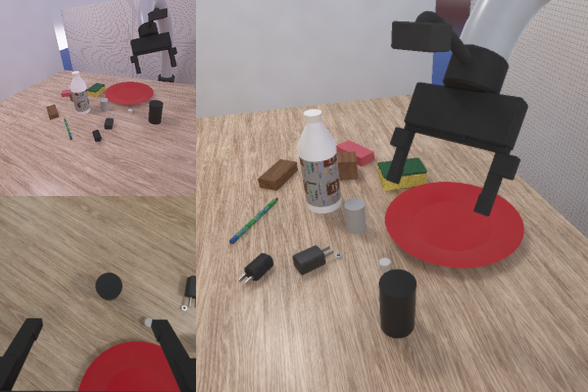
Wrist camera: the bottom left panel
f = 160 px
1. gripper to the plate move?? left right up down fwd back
right: 0.065 meters, down: 0.194 meters and forward: 0.080 meters
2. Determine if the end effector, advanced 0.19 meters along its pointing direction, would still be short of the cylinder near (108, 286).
no
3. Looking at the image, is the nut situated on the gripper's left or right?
right
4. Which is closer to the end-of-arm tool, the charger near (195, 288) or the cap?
the cap
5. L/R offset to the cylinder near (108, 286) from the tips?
right: 0.019 meters
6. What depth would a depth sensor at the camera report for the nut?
0.325 meters
